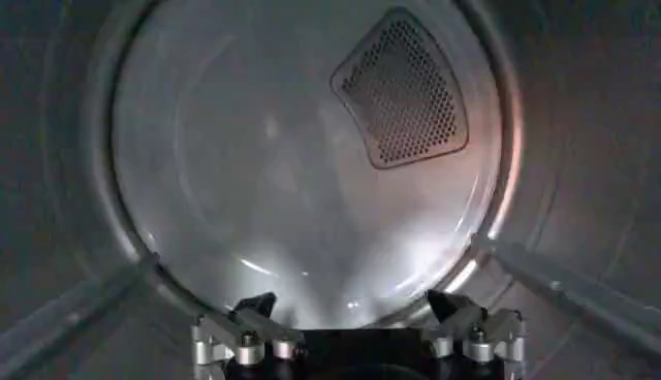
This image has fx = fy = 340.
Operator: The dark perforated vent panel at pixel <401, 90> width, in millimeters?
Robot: Maybe 161mm.
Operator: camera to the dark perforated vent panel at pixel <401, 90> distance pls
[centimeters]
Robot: Around 53.1cm.
